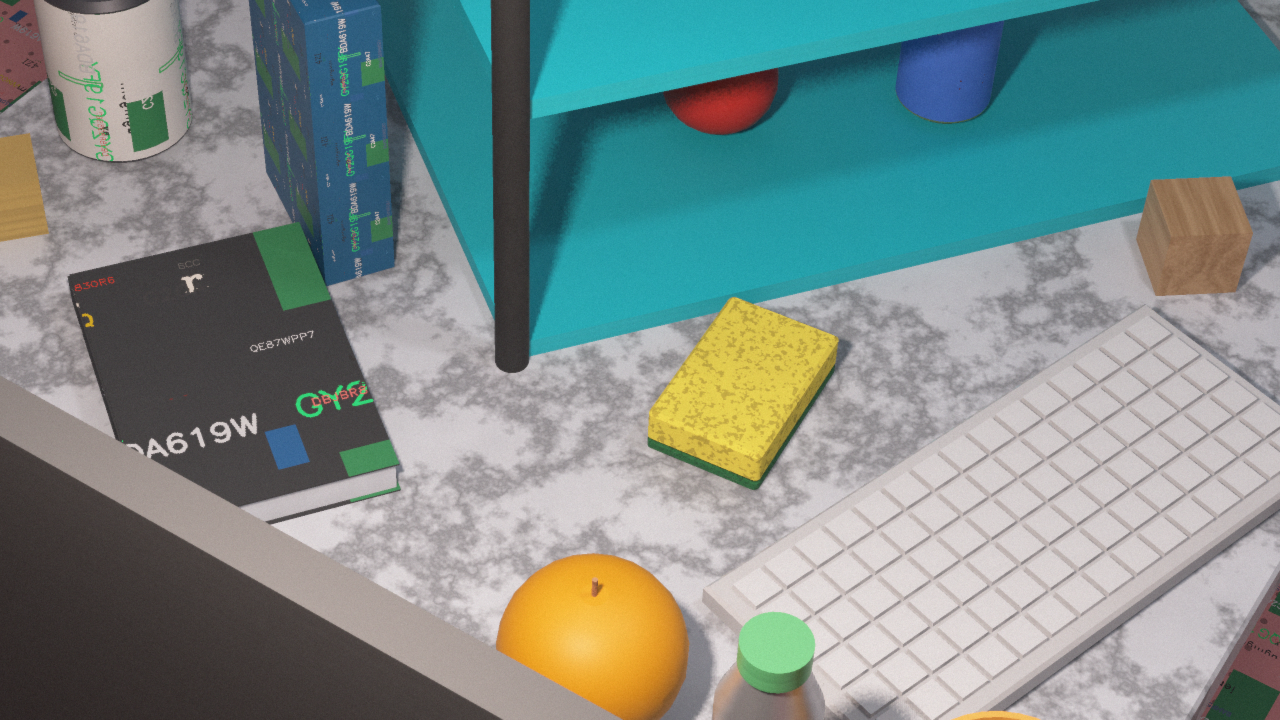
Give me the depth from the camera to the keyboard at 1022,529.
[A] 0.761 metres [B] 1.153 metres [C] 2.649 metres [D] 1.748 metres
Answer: B
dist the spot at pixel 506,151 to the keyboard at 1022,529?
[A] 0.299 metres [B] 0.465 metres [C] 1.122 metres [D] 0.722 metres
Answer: A
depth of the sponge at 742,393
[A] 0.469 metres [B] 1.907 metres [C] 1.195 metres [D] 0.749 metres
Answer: C
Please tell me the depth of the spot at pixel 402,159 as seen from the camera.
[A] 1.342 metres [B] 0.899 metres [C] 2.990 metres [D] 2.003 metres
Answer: A
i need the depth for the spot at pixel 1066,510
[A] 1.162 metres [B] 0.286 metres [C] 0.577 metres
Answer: A
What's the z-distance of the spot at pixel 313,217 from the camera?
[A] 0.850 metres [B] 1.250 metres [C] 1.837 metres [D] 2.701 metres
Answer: B
